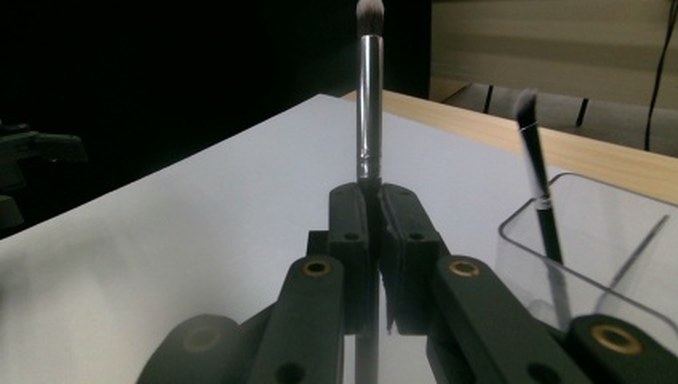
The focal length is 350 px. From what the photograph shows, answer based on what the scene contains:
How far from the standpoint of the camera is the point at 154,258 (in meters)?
0.34

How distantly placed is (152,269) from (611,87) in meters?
1.46

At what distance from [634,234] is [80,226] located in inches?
20.24

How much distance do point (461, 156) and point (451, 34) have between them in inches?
53.87

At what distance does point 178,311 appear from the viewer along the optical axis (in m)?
0.28

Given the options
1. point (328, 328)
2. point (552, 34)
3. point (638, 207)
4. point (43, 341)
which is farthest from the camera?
point (552, 34)

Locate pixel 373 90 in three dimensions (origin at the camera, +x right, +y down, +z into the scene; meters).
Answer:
(0.009, -0.025, 0.087)

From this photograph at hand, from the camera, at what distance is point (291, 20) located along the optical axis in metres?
0.86

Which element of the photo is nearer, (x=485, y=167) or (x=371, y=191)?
(x=371, y=191)

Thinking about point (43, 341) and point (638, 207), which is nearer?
point (638, 207)

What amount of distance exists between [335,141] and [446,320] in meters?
0.41

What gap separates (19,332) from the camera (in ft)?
0.97

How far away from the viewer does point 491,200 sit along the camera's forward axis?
0.31m

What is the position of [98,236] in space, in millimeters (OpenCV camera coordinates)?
(-271, 50, 389)

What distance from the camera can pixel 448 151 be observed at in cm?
38.8

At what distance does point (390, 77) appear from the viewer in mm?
1178

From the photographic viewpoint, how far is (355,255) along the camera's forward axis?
2.90 inches

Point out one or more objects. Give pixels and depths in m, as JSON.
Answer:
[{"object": "holder", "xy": [606, 239], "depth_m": 0.170}]
